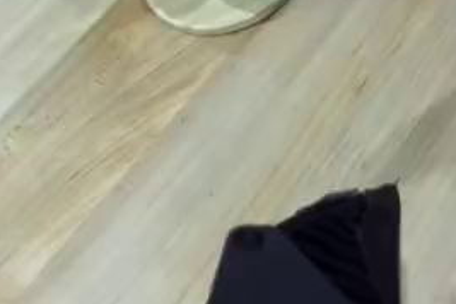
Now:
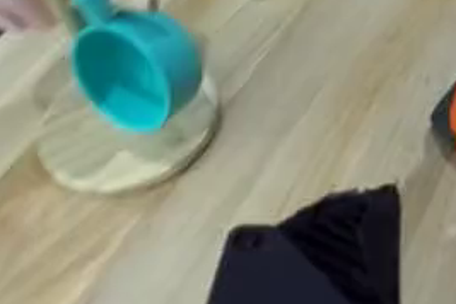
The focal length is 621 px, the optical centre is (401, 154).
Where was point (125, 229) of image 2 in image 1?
[213, 65]
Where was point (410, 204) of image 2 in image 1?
out of view
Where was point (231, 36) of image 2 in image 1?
out of view
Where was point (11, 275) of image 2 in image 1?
[118, 93]
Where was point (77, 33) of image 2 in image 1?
out of view
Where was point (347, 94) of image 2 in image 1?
out of view
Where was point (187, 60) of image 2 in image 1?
out of view
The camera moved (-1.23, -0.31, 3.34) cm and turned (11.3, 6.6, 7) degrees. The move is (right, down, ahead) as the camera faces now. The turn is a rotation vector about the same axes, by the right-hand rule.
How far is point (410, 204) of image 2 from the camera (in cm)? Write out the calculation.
In image 1: out of view, so can't triangulate
Depth ≈ 32.4 cm
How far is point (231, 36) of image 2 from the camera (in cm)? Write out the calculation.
In image 1: out of view, so can't triangulate
Depth ≈ 40.6 cm
